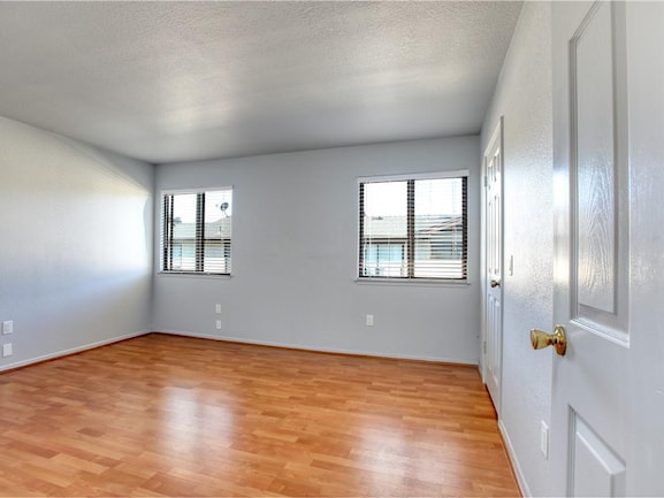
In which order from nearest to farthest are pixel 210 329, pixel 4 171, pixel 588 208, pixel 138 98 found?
pixel 588 208 < pixel 138 98 < pixel 4 171 < pixel 210 329

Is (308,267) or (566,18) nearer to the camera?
(566,18)

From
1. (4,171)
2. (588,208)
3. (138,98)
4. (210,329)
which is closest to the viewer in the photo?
(588,208)

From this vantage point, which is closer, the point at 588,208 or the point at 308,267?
the point at 588,208

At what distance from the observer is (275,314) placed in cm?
437

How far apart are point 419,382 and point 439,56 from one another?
8.57ft

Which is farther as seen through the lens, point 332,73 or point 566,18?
point 332,73

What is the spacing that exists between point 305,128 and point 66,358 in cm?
360

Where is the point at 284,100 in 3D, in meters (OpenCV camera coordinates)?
(-0.39, -1.22, 2.85)

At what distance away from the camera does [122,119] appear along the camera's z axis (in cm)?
327

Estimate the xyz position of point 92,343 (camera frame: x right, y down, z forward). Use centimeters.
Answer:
(-288, 114, 417)

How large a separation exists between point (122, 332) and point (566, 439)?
507 centimetres

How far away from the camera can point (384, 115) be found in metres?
3.14

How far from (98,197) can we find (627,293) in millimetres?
4992

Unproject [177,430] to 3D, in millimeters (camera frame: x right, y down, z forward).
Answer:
(-1008, 1189, 2262)

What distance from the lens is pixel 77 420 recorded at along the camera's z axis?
2387 millimetres

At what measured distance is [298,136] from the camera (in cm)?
372

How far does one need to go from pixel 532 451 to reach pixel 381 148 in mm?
3189

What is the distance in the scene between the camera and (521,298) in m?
1.79

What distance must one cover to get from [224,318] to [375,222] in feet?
7.78

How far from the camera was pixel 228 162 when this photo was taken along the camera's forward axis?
467 centimetres

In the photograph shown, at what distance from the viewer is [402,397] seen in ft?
9.24

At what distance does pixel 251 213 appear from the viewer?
4.52 metres
